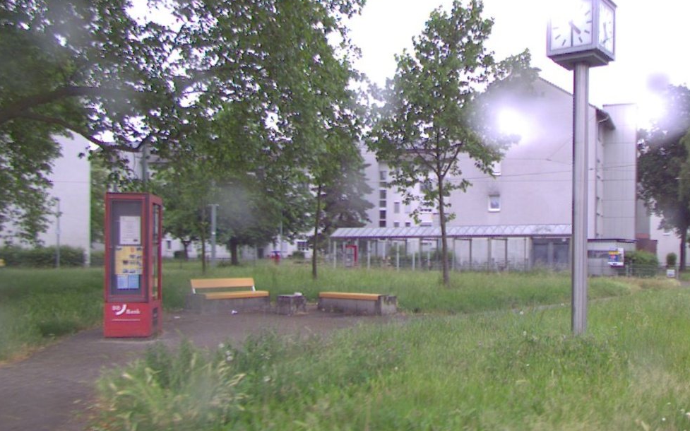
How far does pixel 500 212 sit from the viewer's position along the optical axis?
51.0 metres

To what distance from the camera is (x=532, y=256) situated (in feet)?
140

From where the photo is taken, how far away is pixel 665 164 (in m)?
54.4

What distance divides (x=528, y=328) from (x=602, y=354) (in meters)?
2.52

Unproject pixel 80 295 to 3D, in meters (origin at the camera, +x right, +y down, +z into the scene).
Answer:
(-5.49, 1.64, 15.46)

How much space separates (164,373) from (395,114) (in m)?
17.8

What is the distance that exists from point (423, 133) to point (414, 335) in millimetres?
16197

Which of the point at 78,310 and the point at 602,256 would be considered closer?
the point at 78,310

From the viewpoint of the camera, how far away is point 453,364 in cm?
704

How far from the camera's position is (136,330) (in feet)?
36.9

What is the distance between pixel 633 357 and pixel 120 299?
303 inches

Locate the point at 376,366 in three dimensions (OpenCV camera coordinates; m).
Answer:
(0.33, 1.49, 7.12)

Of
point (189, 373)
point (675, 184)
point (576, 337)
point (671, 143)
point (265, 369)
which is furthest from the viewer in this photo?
point (675, 184)

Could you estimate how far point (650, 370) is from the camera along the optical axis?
21.9 feet

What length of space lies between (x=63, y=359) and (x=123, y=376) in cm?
295

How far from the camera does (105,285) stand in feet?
36.8

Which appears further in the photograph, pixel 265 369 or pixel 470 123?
pixel 470 123

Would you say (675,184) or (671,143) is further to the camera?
(675,184)

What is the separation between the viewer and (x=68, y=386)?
24.7 ft

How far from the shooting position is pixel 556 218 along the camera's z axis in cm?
4913

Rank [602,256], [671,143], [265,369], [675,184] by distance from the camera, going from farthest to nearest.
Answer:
[675,184]
[671,143]
[602,256]
[265,369]

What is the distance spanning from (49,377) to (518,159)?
4592 cm

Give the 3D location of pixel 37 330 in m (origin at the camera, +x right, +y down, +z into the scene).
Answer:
(-4.71, 1.73, 11.44)
